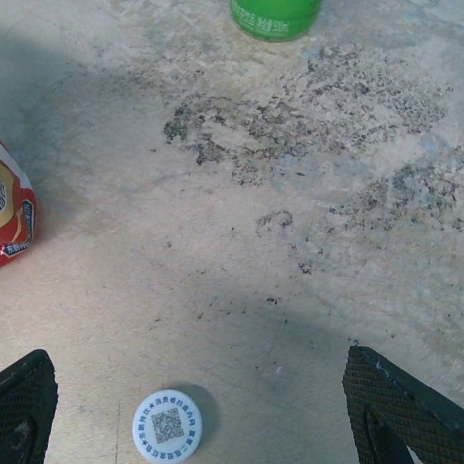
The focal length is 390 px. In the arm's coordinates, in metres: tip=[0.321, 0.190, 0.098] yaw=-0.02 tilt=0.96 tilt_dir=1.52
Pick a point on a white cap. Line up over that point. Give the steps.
White cap: pixel (168, 422)
Spot straight below the gripper: (193, 397)
Offset right in the image ≈ -0.011 m
Offset up in the image ≈ -0.010 m
Image right, in the arm's axes = (cos(yaw), sin(yaw)) = (cos(-0.02), sin(-0.02)) = (1.000, -0.020)
Image up, in the arm's axes = (-sin(yaw), cos(yaw)) = (0.020, 1.000)
Move = offset right * image right + offset up * image up = -0.011 * (1.000, -0.020) + (-0.010) * (0.020, 1.000) = (-0.011, -0.010) m
Goal = tip + move = (0.321, 0.190) + (-0.011, -0.010) = (0.310, 0.180) m
Length of the move = sqrt((-0.011)^2 + (-0.010)^2) = 0.015 m
Lined up before moving (within 0.02 m)? 0.015 < 0.02, so yes
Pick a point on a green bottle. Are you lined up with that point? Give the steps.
Green bottle: pixel (274, 20)
Spot straight below the gripper: (193, 397)
Offset right in the image ≈ 0.055 m
Offset up in the image ≈ 0.239 m
Image right, in the arm's axes = (cos(yaw), sin(yaw)) = (cos(-0.02), sin(-0.02)) = (1.000, -0.020)
Image up, in the arm's axes = (-sin(yaw), cos(yaw)) = (0.020, 1.000)
Move = offset right * image right + offset up * image up = 0.055 * (1.000, -0.020) + 0.239 * (0.020, 1.000) = (0.060, 0.238) m
Goal = tip + move = (0.321, 0.190) + (0.060, 0.238) = (0.381, 0.428) m
Length of the move = sqrt(0.060^2 + 0.238^2) = 0.245 m
Lined up (within 0.02 m)? 0.245 >= 0.02, so no
